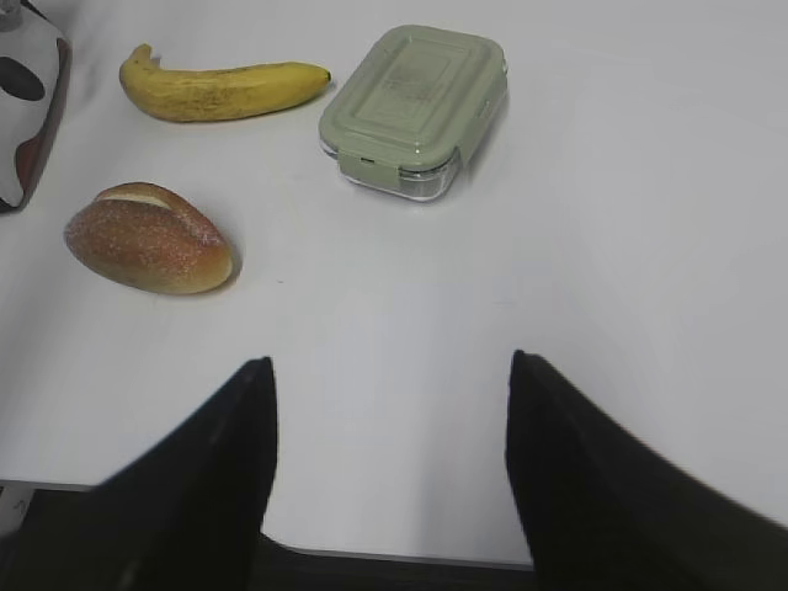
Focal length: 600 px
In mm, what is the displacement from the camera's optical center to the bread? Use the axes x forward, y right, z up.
[375, -158, 24]
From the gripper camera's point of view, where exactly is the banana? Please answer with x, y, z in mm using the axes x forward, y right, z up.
[492, -180, 144]
